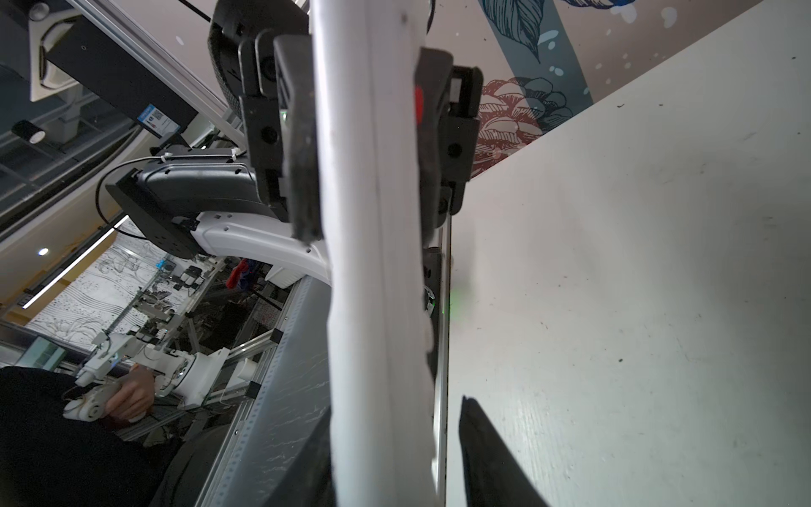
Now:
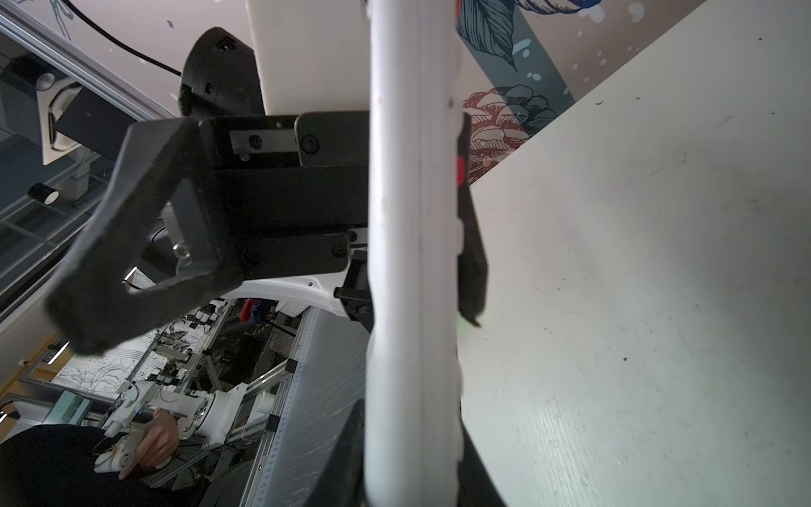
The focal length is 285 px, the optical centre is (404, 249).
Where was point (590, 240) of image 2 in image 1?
[596, 241]
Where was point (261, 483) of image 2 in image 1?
[236, 447]
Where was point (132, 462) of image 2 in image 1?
[101, 414]
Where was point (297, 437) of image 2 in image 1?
[277, 406]
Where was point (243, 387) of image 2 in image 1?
[225, 352]
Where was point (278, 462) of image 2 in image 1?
[255, 428]
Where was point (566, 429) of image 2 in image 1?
[554, 423]
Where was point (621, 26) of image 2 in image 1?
[652, 30]
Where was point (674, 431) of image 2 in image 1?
[663, 434]
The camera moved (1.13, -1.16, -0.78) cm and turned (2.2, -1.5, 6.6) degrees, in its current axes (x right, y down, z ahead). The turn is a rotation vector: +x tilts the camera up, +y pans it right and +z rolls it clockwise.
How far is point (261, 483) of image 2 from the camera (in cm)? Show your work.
Match in image 1: (236, 447)
Lens distortion: small, but non-square pixels can throw off triangulation
Depth ≈ 57.1 cm
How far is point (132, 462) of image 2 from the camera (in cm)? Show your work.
Match in image 1: (101, 414)
Lens distortion: small, but non-square pixels can throw off triangulation
Depth ≈ 72.8 cm
